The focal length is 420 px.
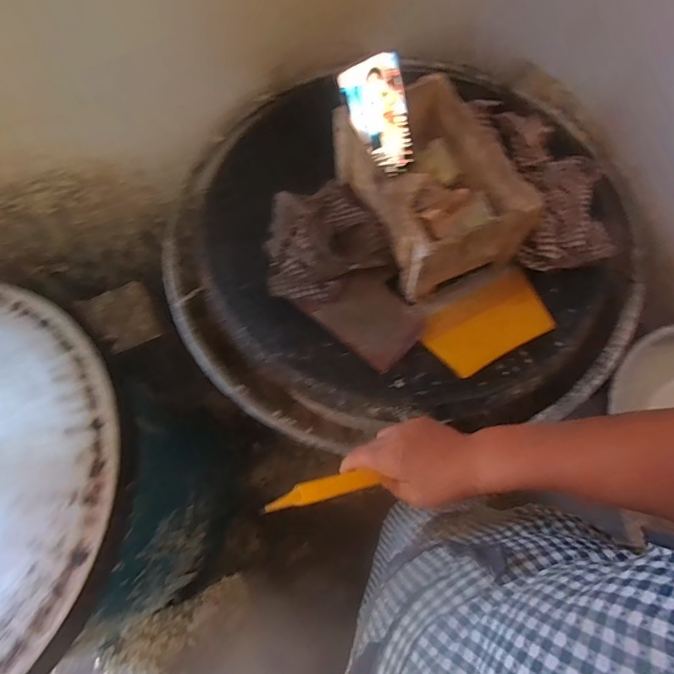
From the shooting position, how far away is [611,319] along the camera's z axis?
62.4cm

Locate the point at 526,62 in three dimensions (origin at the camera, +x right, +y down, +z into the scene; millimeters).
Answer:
(375, -543, 835)

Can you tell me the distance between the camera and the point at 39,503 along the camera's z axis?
542 mm

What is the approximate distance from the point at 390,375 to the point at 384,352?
32 millimetres

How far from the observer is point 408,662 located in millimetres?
282

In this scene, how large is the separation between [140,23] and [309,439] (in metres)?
0.976

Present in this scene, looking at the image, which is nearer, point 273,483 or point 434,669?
point 434,669

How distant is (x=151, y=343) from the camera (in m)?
1.149

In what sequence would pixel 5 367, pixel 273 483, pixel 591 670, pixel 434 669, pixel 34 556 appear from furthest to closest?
pixel 273 483, pixel 5 367, pixel 34 556, pixel 434 669, pixel 591 670

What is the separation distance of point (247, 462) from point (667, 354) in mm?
1015

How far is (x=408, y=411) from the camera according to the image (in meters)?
0.565

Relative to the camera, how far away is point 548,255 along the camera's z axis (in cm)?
57.8

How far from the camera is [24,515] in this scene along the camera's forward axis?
0.536 m

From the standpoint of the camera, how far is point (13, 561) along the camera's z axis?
20.48 inches

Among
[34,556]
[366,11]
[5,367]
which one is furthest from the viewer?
[366,11]

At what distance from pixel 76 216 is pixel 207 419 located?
1.990 ft

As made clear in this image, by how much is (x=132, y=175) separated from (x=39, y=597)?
0.774 m

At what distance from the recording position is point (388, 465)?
395 mm

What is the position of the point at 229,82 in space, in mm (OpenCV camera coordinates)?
(-258, -610, 1010)

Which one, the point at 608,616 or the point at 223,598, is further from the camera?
the point at 223,598

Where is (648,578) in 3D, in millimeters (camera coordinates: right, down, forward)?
(142, 110, 192)

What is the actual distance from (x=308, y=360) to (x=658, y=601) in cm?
45.2

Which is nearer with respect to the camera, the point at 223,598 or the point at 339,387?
the point at 339,387
